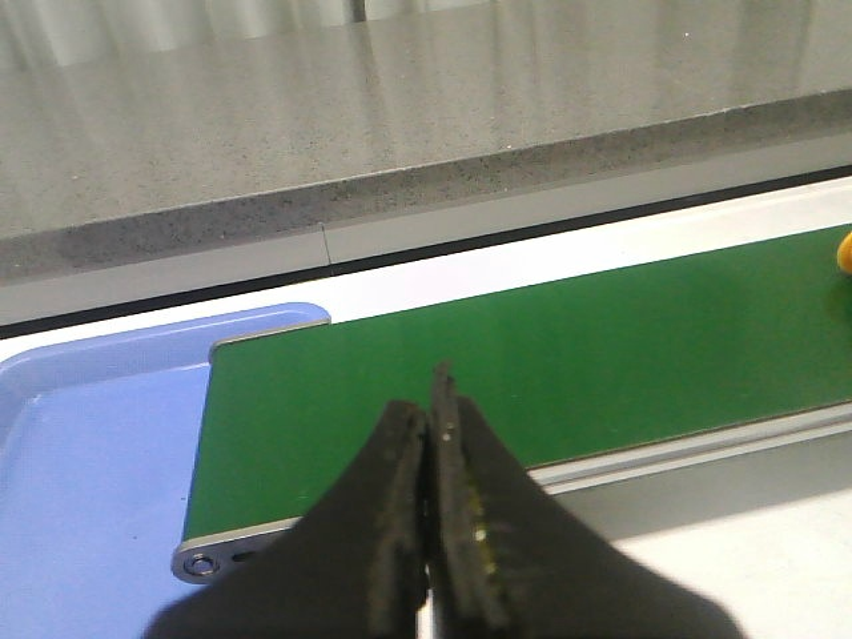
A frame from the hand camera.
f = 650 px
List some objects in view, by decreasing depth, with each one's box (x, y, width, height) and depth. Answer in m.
- blue tray: [0, 304, 327, 335], 0.463 m
- green board: [184, 228, 668, 311], 0.372 m

